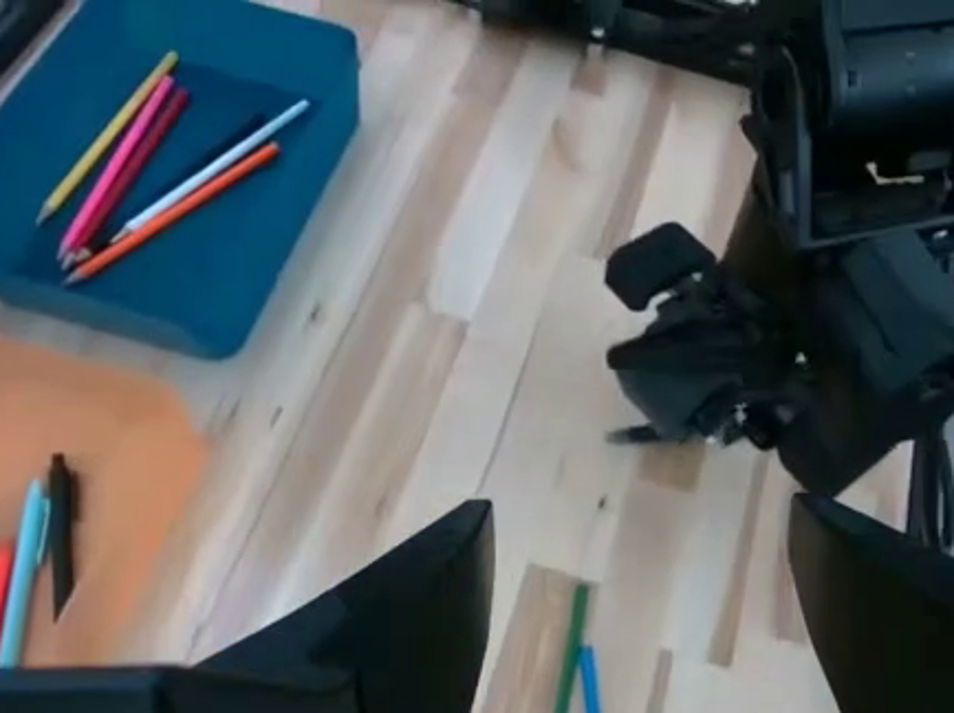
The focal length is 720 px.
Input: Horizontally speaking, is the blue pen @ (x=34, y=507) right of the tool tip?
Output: nope
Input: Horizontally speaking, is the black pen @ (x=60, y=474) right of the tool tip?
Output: nope
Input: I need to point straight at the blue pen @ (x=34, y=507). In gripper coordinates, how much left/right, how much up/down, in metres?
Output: It's 0.324 metres left and 0.141 metres down in the gripper's frame.
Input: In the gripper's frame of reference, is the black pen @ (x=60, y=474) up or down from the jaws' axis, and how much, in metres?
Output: It's 0.126 metres down.
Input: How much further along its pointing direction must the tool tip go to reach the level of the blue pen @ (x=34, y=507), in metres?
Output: 0.267 metres in the pointing direction.
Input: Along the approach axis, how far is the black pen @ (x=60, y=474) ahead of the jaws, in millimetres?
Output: That'd be 280 millimetres.
